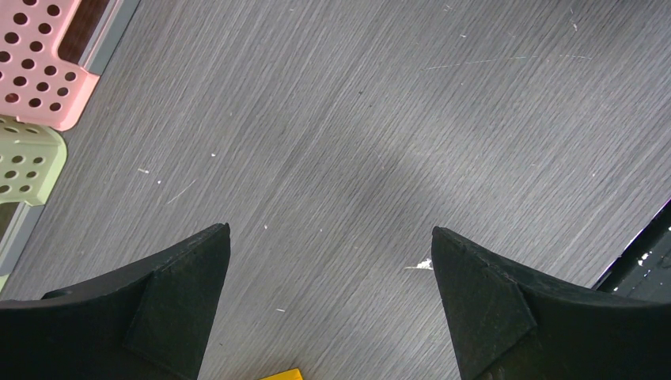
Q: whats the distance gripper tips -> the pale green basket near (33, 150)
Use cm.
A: 29.0
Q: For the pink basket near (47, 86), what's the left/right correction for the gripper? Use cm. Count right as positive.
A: -22.8
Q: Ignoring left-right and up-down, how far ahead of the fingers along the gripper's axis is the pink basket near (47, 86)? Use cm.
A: 15.7
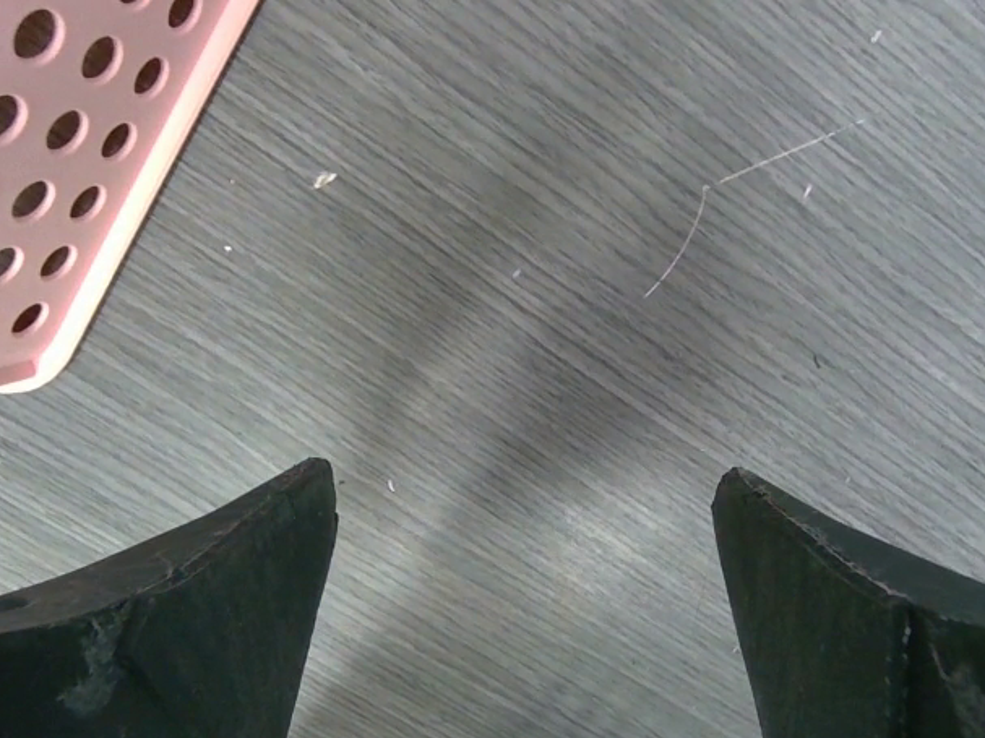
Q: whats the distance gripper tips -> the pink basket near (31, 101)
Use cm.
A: 11.1
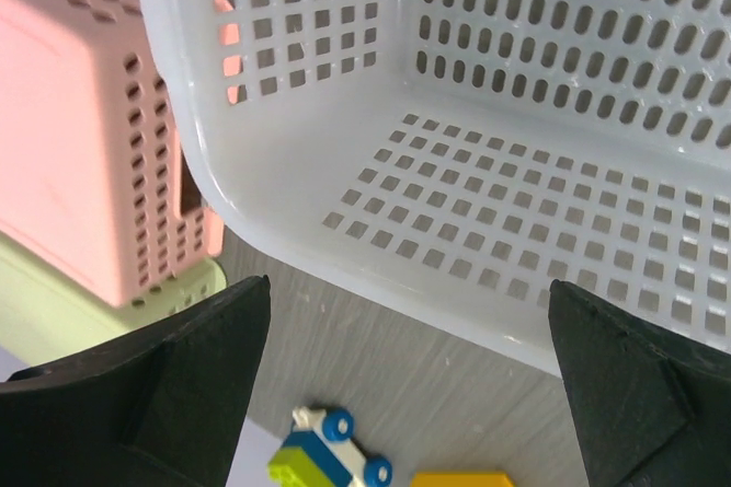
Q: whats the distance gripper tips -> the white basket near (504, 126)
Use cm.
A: 10.1
